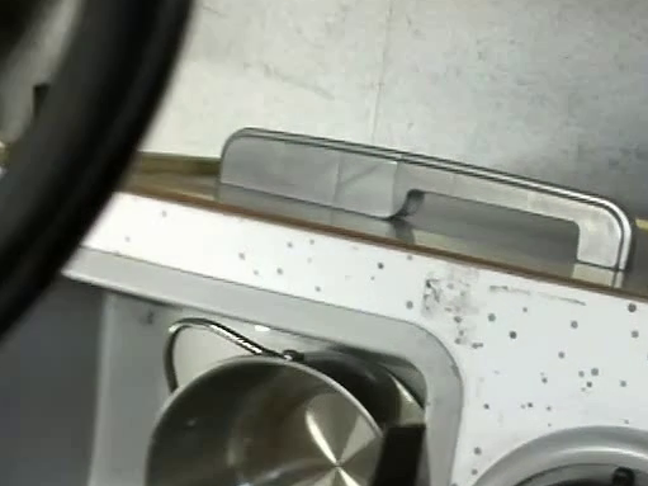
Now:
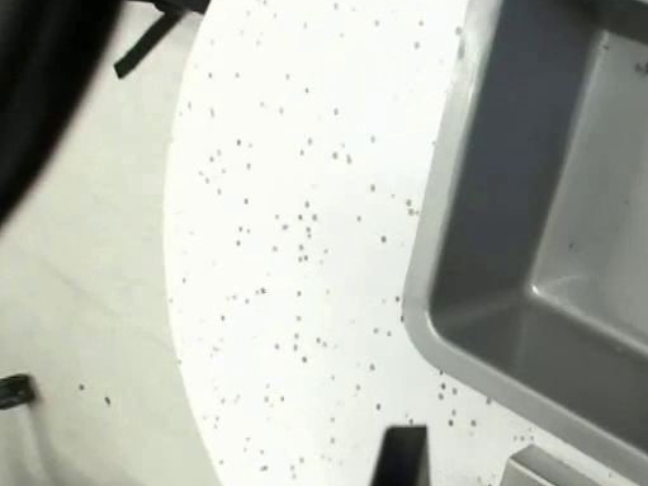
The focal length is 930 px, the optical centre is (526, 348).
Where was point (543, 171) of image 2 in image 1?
[78, 415]
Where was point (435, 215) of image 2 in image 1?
out of view
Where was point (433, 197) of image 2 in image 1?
out of view
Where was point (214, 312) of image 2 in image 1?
out of view
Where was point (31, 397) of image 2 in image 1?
out of view
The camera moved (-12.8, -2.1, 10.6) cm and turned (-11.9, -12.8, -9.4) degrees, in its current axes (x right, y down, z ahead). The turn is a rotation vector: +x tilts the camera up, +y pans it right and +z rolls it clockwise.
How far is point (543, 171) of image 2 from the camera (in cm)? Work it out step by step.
Same point in image 1: (78, 415)
Lens distortion: small
With the camera's turn undone = (78, 415) rotated by (11.9, 12.8, 9.4) degrees = (319, 170)
Shift in x = 319 - 543 = -224 px
Pixels from centre = 319 - 526 = -207 px
Depth = (focal length × move right - pixels from centre × move ahead) / shift = (930 × (-12.8) - (-207) × 10.6) / (-224) = (-11904 - (-2194.2)) / (-224) = -9709.8 / (-224) = 43.3 cm
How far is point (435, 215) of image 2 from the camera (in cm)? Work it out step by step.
Same point in image 1: out of view, so can't triangulate
Depth ≈ 40.6 cm
